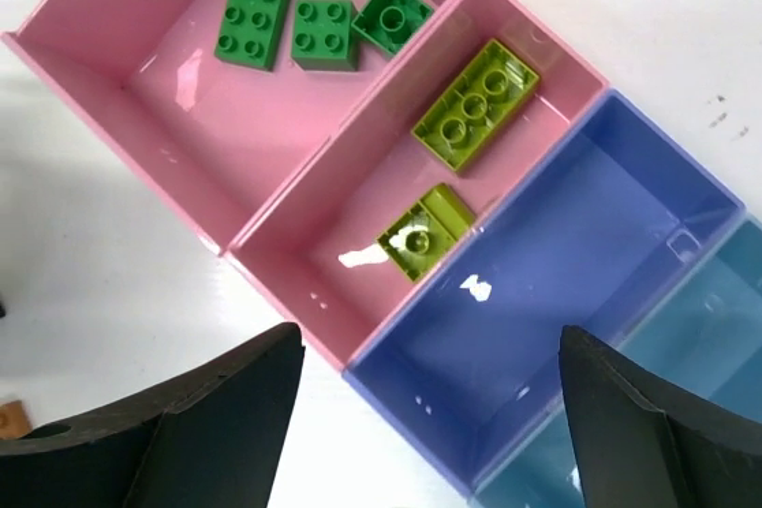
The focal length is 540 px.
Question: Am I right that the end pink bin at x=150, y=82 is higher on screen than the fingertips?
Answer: Yes

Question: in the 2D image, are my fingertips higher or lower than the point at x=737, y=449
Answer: Higher

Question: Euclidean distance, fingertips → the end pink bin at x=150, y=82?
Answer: Approx. 26.9 cm

